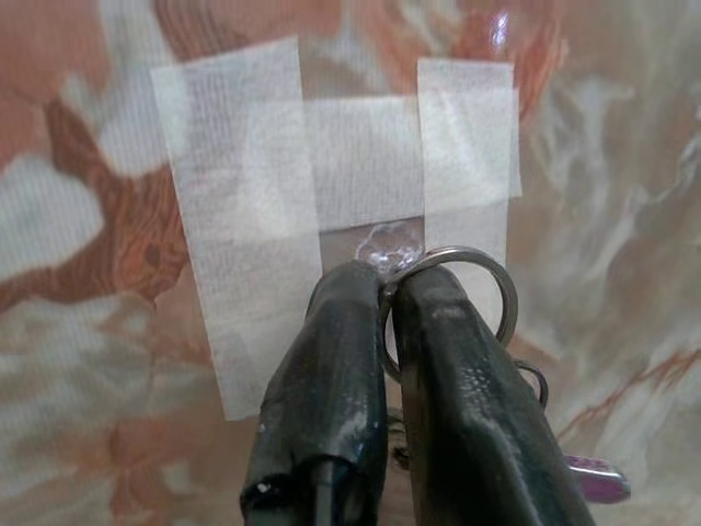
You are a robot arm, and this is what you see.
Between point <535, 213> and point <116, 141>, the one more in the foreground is point <116, 141>.
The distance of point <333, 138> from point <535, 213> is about 7.9cm.
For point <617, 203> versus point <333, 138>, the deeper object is point <617, 203>.
